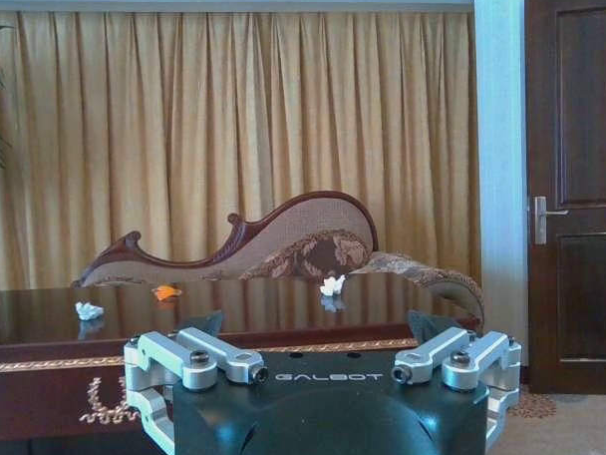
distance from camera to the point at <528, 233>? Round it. 198 cm
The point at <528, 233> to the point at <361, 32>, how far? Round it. 179 cm
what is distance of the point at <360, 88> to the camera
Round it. 280 cm
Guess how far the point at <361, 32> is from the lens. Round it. 278 cm
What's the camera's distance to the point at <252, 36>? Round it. 267 cm
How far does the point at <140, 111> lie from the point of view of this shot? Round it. 263 cm
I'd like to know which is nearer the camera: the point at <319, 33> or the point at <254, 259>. the point at <254, 259>
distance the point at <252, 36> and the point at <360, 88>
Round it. 83 cm
